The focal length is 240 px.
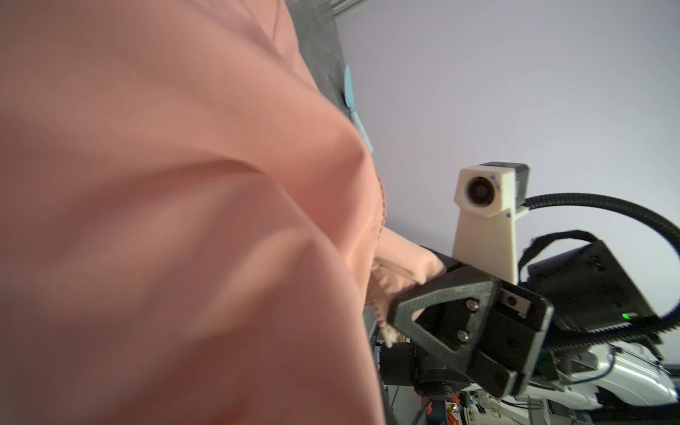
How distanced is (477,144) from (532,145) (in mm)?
120

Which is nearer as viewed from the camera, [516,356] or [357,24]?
[516,356]

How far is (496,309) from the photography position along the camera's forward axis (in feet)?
0.55

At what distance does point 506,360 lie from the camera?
0.16m

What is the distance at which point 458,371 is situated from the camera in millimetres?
163

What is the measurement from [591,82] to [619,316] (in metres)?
0.60

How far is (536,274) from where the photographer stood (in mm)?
215

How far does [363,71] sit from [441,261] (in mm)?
648

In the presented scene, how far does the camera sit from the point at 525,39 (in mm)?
557

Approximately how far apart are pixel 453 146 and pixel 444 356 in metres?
0.58

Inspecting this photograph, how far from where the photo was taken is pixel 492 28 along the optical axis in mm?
574

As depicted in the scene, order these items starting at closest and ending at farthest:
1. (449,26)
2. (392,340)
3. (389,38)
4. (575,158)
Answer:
(392,340) → (575,158) → (449,26) → (389,38)

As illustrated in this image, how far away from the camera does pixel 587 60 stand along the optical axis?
52.8 cm

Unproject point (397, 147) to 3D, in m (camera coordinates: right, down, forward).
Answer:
(0.152, -0.166, 0.680)

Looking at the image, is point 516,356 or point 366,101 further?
point 366,101

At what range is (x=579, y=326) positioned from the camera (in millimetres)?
196

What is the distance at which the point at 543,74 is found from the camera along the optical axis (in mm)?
556

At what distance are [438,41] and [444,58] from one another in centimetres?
4.4

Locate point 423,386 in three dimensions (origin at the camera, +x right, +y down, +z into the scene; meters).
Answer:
(0.126, 0.264, 0.380)

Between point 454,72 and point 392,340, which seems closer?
point 392,340

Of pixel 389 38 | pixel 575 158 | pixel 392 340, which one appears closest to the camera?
pixel 392 340

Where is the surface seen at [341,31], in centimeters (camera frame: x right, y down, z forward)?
(-0.9, -48.2, 69.1)

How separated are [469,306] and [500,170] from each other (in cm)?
9.0
